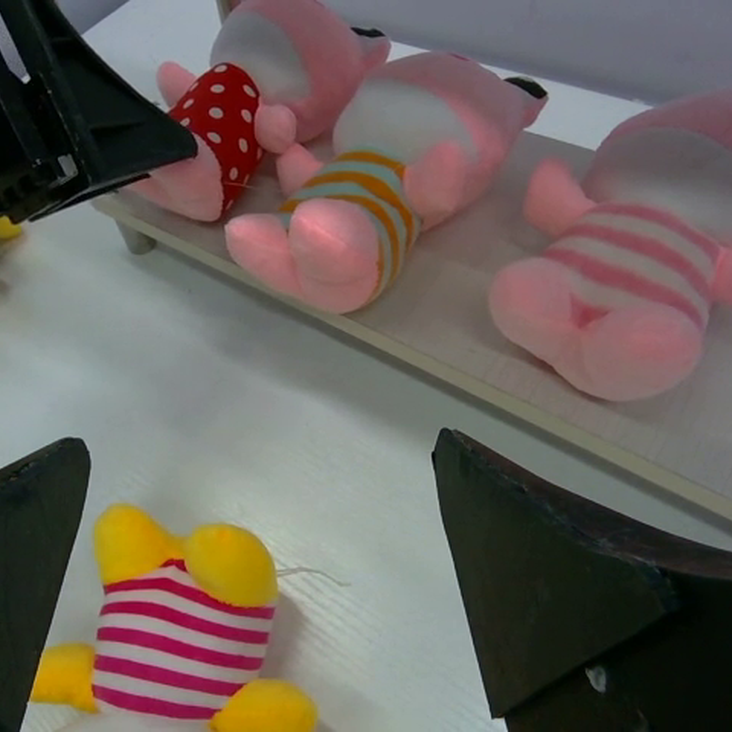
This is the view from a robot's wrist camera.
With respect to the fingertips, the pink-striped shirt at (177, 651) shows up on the left side of the frame.
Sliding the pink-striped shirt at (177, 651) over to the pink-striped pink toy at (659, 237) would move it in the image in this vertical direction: up.
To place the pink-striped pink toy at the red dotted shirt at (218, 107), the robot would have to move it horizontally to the left in the image.
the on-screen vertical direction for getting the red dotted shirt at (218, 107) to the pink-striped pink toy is down
